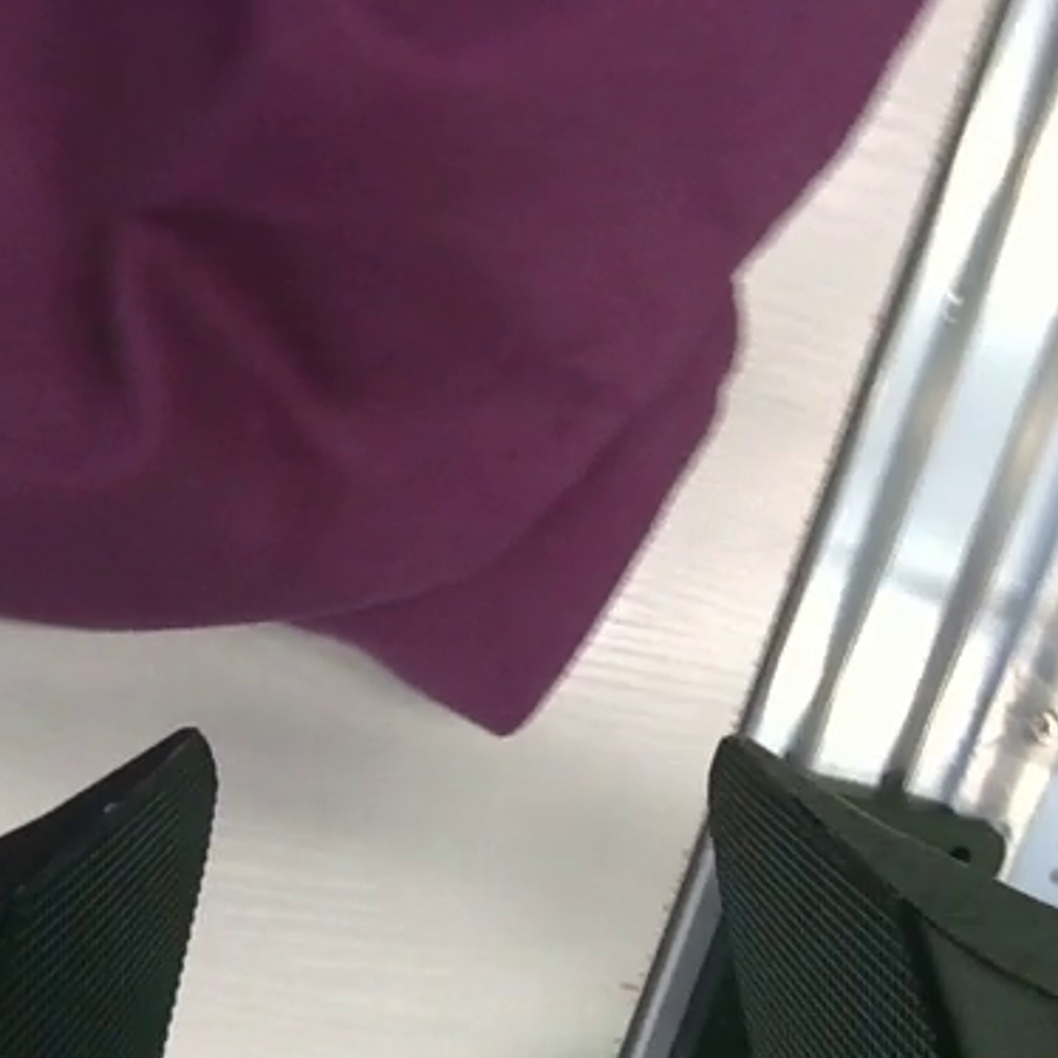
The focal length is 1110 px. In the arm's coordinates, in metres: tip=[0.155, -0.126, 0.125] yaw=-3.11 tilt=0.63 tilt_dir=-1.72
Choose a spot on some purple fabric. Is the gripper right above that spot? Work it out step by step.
Purple fabric: at (309, 312)
Going straight down, the gripper lands at: (408, 609)
Error right in the image ~ -0.019 m
Error up in the image ~ 0.061 m
Image right, in the arm's axes = (cos(yaw), sin(yaw)) = (cos(-3.11), sin(-3.11)) = (-1.000, -0.032)
Image up, in the arm's axes = (-sin(yaw), cos(yaw)) = (0.032, -1.000)
Move = error right * image right + error up * image up = -0.019 * (-1.000, -0.032) + 0.061 * (0.032, -1.000) = (0.021, -0.060) m
Goal = tip + move = (0.155, -0.126) + (0.021, -0.060) = (0.176, -0.186) m
Length of the move = sqrt(0.021**2 + (-0.060)**2) = 0.064 m
Lined up (within 0.02 m)? 0.064 >= 0.02, so no
